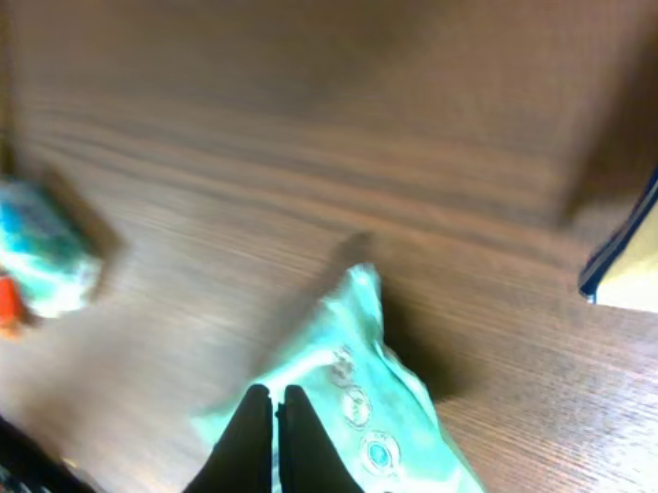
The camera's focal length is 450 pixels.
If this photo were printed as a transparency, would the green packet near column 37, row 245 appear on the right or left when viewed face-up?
Left
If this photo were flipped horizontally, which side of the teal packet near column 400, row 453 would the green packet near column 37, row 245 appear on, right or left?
Right
